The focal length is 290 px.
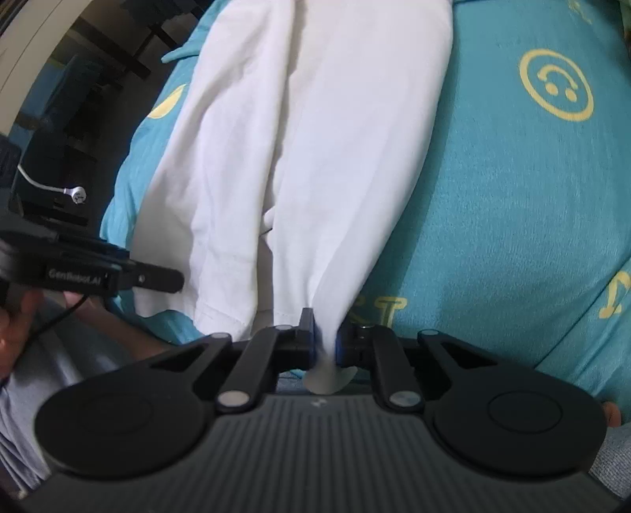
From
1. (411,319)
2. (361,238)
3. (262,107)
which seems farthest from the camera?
(262,107)

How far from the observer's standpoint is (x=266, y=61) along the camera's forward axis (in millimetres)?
197

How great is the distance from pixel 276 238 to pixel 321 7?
217 millimetres

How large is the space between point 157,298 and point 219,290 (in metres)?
0.080

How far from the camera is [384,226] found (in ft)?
0.410

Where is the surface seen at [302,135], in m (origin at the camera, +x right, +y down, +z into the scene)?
(-0.011, -0.065, 0.166)

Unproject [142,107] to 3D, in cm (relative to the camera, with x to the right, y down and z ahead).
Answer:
(-85.4, -65.1, 109.9)

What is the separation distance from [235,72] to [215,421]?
24.8cm

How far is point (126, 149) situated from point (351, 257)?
4.556 feet

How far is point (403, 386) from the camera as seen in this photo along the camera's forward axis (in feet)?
0.200

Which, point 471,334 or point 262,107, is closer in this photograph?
point 471,334

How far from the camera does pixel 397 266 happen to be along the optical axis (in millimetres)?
158

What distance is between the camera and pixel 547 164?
13.6cm

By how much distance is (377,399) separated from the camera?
0.059 m

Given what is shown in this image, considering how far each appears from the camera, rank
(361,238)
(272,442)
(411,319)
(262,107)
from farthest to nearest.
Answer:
(262,107), (411,319), (361,238), (272,442)

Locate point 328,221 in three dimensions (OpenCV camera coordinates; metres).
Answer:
(0.004, -0.012, 0.146)

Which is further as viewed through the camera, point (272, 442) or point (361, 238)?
point (361, 238)

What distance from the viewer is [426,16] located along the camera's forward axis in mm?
142

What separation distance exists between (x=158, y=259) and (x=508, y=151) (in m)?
0.257

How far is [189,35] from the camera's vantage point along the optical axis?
3.510ft

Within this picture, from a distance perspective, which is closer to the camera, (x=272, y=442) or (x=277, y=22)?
(x=272, y=442)

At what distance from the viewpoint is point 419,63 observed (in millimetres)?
138

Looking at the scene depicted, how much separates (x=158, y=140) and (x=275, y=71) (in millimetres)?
162
